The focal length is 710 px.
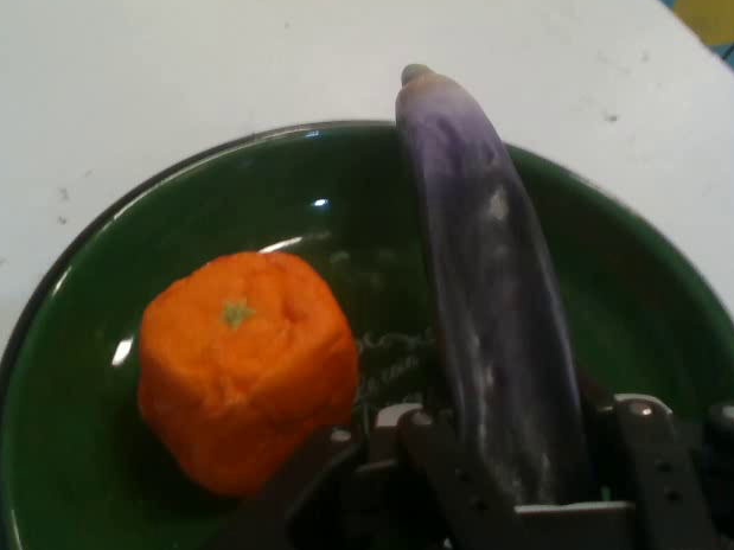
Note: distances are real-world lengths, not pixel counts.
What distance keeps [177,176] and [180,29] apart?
0.141m

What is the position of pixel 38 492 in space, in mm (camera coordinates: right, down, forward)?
(-85, 56, 187)

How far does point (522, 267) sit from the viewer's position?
0.167 metres

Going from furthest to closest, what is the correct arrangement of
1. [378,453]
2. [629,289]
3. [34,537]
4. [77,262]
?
[629,289] > [77,262] > [34,537] > [378,453]

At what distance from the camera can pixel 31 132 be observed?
0.988 ft

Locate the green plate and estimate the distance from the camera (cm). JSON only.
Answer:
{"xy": [655, 261], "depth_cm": 25.0}

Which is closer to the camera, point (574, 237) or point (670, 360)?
point (670, 360)

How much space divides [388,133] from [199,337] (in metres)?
0.121

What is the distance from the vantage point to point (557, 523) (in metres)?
0.112

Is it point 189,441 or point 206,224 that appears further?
point 206,224

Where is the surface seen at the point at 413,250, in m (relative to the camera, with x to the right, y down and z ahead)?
(0.018, -0.009, 0.273)

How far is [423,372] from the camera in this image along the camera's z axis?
9.55 inches

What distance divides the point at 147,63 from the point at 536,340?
0.252 metres

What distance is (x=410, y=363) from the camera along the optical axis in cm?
24.4

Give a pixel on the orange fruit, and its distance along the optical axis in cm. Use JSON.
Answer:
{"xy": [246, 368], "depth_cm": 18.5}

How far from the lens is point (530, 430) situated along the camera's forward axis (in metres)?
0.153

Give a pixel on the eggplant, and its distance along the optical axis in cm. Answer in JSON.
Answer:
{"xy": [489, 321], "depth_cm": 16.2}

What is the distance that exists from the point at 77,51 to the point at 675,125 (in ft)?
0.931

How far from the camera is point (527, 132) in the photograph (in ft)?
1.093

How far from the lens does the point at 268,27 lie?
0.363 metres
